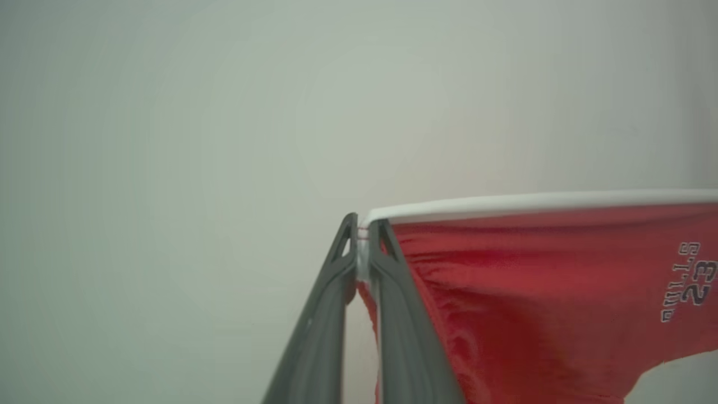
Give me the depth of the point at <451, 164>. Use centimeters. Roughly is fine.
around 35 cm
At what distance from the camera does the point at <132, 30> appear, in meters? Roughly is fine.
around 0.29 m
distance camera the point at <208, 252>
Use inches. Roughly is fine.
around 10 in
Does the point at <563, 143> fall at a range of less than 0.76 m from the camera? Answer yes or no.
yes
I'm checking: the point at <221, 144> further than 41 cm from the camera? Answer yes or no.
no
